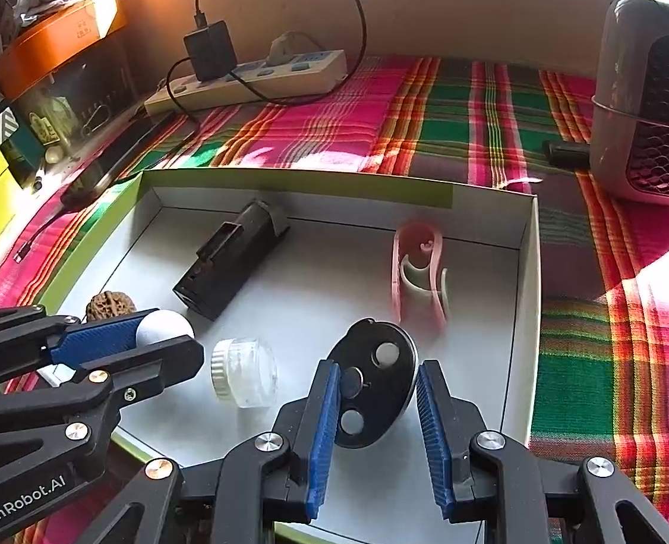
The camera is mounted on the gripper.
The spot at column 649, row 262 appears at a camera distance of 14.4 centimeters.
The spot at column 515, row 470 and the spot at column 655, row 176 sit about 19.2 centimeters from each other.
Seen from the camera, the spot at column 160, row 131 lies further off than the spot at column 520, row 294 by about 21.5 centimeters.
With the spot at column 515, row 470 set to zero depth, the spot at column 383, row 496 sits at 4.7 centimeters.
